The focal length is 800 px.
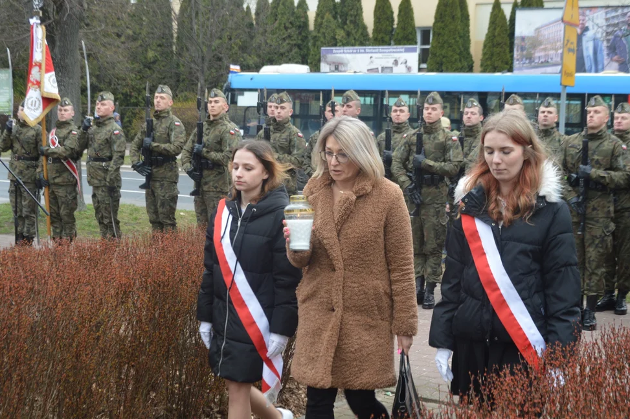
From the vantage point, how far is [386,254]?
380cm

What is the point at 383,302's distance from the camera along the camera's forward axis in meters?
3.75

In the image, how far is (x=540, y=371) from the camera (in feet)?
9.58

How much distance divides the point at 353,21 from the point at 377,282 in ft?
122

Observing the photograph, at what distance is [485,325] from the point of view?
338 centimetres

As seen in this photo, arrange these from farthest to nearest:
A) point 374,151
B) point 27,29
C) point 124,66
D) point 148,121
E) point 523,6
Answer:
point 523,6 > point 124,66 > point 27,29 > point 148,121 > point 374,151

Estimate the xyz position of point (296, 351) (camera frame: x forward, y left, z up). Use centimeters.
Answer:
(387, 9, -69)

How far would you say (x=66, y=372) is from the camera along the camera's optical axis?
12.4ft

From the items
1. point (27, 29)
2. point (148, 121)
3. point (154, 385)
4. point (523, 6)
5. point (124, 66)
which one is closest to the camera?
point (154, 385)

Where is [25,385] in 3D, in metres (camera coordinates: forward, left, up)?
(3.55, 1.28, -0.77)

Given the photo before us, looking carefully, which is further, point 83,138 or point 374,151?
point 83,138

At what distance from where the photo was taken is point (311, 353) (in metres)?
3.74

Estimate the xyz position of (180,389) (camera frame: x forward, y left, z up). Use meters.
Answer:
(4.75, 0.80, -1.07)

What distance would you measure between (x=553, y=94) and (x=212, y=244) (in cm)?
1799

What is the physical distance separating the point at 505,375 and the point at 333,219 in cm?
109

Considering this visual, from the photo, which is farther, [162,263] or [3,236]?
[3,236]

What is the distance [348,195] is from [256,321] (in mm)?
808

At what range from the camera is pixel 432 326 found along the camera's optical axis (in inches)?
139

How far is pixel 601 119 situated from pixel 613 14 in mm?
24716

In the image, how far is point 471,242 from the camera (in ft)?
11.2

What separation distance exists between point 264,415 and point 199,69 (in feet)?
78.7

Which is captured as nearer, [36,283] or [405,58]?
[36,283]

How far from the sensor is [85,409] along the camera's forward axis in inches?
157
